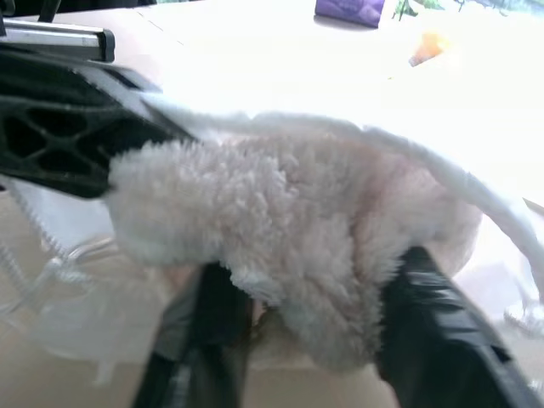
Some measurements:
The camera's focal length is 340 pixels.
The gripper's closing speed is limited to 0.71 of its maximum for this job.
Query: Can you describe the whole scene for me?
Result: Black gripper fingers are around a soft, fluffy, pale item over a light surface, with a thick white cord or strip running along its top. Clear plastic and thin white cord lie on the left, and another black piece reaches in from the upper left. The background is very bright, with a purple object and a small orange one near the top.
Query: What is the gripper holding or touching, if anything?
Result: A fluffy, pale pinkish-beige item
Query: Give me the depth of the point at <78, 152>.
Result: 6.7 cm
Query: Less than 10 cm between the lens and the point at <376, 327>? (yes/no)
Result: yes
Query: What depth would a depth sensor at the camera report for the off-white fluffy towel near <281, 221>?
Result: 6.2 cm
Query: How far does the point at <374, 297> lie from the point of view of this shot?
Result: 6.3 cm
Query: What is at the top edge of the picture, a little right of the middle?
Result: A purple object, only partly in view
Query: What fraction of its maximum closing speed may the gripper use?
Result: The gripper may use up to 0.71 of its maximum closing speed.
